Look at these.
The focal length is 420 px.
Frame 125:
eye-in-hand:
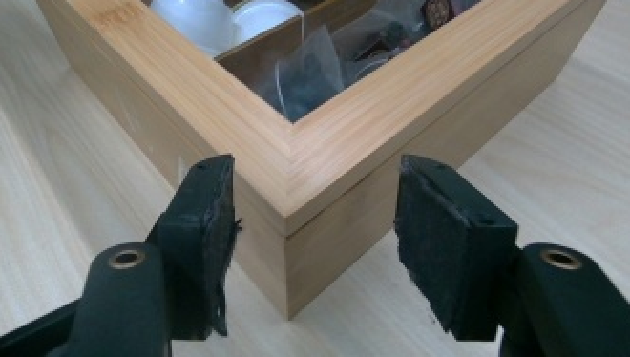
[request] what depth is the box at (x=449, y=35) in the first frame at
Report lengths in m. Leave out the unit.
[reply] 0.16
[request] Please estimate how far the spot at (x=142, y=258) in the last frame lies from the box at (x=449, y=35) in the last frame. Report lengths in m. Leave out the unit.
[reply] 0.14
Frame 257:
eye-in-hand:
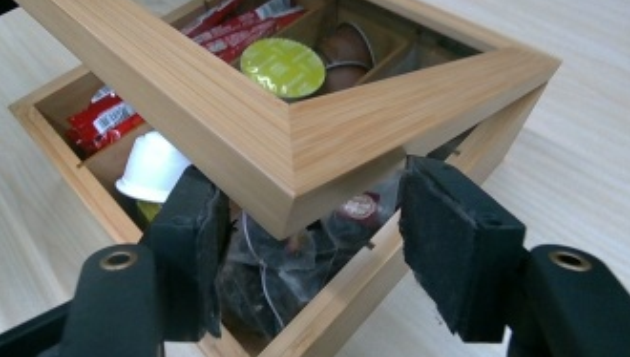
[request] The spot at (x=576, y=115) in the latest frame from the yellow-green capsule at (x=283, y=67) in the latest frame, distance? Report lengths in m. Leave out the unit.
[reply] 0.23
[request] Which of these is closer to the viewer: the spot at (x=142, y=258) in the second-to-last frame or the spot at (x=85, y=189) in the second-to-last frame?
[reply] spot at (x=142, y=258) in the second-to-last frame
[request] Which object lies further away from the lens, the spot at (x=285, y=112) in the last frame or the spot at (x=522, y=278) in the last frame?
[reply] spot at (x=285, y=112) in the last frame
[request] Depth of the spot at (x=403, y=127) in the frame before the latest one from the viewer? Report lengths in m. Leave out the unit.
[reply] 0.13
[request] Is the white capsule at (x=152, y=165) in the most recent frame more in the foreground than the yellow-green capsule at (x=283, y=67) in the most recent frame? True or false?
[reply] True.
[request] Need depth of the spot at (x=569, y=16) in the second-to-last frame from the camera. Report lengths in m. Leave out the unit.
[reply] 0.20
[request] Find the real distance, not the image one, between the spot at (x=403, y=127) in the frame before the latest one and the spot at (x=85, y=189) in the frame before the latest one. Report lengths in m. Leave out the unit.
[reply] 0.17
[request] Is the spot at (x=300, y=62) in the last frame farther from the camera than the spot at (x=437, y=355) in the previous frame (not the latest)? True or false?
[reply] True.
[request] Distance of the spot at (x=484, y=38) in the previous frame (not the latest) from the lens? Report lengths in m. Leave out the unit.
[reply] 0.16
